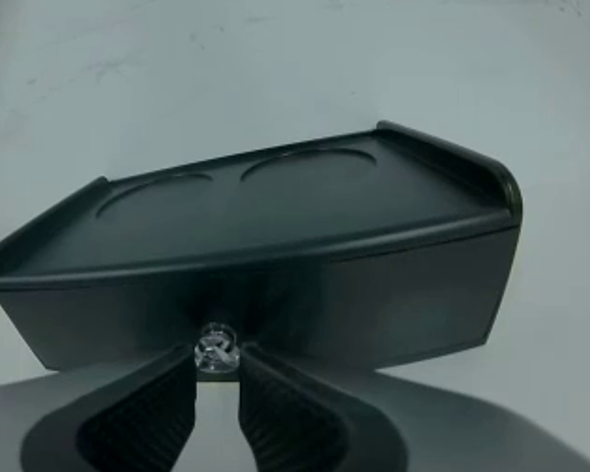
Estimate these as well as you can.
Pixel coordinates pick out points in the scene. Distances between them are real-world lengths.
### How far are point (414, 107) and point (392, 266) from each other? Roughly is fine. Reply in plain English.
Somewhere around 6 in.

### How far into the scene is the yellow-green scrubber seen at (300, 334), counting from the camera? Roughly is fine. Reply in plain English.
I don't see the yellow-green scrubber anywhere in the frame.

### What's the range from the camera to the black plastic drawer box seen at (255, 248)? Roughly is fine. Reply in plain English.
Roughly 4 in from the viewpoint.

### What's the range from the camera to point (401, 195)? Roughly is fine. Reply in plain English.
The depth is 5 in.

